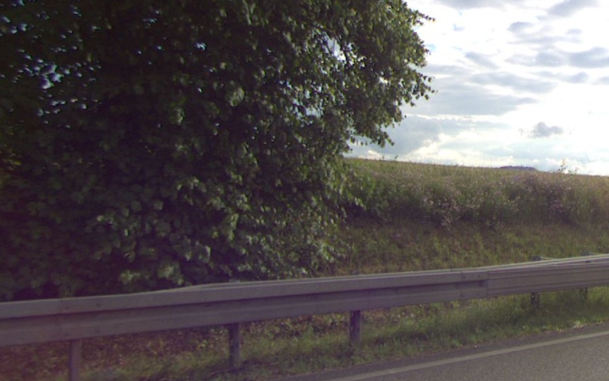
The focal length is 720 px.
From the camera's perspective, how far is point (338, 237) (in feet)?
31.7

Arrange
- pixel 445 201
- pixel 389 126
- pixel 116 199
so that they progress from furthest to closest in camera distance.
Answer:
pixel 445 201, pixel 389 126, pixel 116 199

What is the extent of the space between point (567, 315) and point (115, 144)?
223 inches

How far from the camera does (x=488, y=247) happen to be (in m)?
12.9

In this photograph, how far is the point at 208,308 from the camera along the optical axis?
6.35m

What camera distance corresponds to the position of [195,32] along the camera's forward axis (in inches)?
334

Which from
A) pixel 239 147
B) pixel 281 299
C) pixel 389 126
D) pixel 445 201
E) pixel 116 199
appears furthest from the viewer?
pixel 445 201

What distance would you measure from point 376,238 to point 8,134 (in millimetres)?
5940

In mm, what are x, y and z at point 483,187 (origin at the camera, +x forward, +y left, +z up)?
(14531, -3682, 64)

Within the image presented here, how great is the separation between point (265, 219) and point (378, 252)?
2.83m

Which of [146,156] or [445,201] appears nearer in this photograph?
[146,156]

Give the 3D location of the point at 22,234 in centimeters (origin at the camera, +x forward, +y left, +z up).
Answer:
(824, 285, -44)

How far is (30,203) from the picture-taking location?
8.11 metres

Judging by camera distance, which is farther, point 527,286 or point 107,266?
point 107,266

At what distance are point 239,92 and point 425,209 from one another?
6198mm

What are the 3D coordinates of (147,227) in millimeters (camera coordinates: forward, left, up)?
(8526, 1689, -399)

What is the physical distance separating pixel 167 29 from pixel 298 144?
8.25ft

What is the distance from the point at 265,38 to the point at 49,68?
296cm

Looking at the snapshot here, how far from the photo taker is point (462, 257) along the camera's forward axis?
40.3 feet

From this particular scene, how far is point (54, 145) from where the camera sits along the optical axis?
9.70m

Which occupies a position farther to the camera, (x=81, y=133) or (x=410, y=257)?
(x=410, y=257)

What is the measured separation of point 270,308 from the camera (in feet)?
21.7

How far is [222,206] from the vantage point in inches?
363
